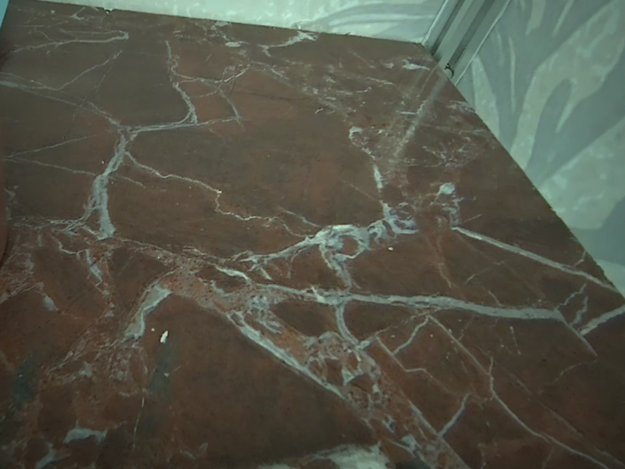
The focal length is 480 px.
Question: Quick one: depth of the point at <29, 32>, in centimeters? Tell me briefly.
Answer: Somewhere near 29.6 cm.

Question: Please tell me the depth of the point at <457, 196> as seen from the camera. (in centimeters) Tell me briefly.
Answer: Its depth is about 33.7 cm.

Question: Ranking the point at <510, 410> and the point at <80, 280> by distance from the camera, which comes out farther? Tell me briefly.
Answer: The point at <510, 410> is more distant.

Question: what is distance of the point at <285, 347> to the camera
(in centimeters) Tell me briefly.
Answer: Looks like 21.9 cm.

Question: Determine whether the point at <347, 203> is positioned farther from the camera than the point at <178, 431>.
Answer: Yes

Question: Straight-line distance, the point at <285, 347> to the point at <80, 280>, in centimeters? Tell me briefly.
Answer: They're about 9.3 cm apart.

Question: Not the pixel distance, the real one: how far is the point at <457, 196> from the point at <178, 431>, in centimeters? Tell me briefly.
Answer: I get 22.5 cm.

